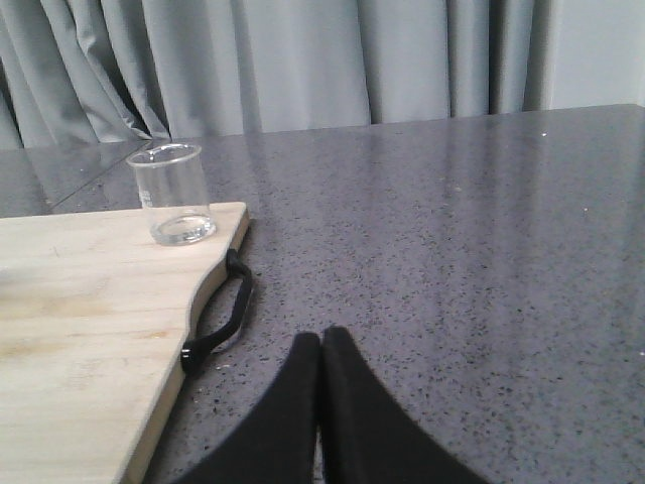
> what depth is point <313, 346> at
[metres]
0.104
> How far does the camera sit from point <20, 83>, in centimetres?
70.0
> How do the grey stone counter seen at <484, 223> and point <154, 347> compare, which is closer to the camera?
point <154, 347>
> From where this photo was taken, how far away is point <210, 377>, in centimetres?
24.2
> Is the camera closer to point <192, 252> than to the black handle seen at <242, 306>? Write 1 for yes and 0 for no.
0
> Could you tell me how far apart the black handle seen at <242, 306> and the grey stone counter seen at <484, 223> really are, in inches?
7.9
